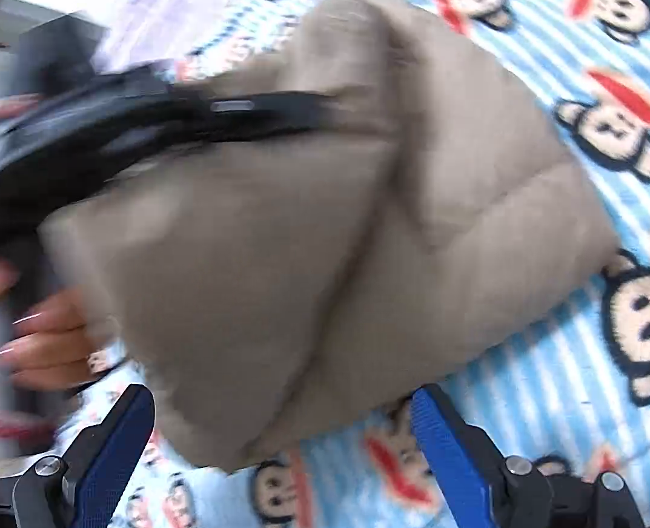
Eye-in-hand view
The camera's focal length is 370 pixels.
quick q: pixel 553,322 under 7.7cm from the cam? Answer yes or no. No.
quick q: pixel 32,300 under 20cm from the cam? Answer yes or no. Yes.
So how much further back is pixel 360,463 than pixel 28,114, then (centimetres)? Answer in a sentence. Subtracting the depth of pixel 28,114 from that of pixel 360,463 gives 11.7cm.
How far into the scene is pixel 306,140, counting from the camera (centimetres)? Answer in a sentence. In camera coordinates, pixel 306,140 has a depth of 14.3cm.
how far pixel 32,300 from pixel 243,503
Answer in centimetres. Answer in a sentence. Measured in 3D, the distance from pixel 32,300 to pixel 243,503 is 23.6cm.
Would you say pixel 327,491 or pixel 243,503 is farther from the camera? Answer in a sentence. Seen from the camera, of pixel 327,491 and pixel 243,503 the further one is pixel 243,503.
